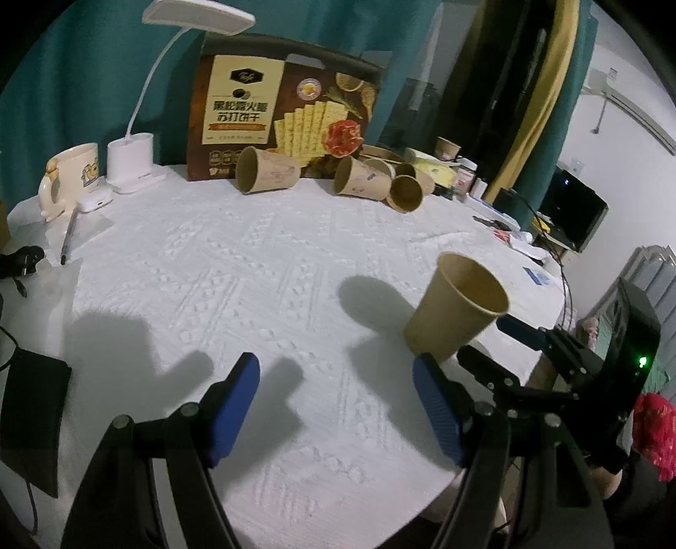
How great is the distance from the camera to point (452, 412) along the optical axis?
7.5cm

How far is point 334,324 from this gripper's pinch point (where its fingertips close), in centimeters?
10.2

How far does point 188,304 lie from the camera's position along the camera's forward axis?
0.653ft

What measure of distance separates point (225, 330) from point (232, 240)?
0.125 metres

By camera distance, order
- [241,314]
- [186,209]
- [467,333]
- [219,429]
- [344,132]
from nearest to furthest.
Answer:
[219,429], [467,333], [241,314], [186,209], [344,132]

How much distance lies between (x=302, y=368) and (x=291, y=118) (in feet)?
1.298

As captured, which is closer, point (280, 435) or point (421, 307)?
point (280, 435)

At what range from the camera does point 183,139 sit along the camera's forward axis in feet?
1.301

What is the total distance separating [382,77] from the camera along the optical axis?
37.7cm

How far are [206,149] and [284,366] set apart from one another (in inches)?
14.29

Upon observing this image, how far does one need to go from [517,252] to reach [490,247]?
12.3cm

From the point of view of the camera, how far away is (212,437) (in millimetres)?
65

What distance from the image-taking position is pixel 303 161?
44.6cm

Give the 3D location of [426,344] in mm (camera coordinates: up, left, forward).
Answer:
(-50, -80, 215)

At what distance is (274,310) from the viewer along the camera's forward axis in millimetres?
224

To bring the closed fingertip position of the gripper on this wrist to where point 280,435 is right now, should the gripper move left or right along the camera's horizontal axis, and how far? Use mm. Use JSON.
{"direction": "left", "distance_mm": 35}

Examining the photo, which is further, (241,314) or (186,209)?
(186,209)

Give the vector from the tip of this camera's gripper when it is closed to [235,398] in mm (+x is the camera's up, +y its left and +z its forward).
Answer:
(-7, 37, -44)

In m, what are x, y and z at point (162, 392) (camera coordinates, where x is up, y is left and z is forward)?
(-0.072, 0.119, 0.139)

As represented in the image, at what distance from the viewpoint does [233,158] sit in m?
0.375

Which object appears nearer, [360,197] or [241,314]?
[241,314]

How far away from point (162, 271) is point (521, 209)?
1.352 metres

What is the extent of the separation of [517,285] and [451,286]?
34.4 cm

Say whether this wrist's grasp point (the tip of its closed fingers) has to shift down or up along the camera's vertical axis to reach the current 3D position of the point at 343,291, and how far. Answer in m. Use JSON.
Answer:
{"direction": "up", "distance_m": 0.031}

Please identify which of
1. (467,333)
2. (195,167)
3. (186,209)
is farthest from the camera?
(195,167)

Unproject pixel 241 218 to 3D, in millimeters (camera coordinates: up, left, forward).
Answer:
(92, 123, 316)

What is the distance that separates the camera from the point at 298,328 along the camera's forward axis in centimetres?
21.8
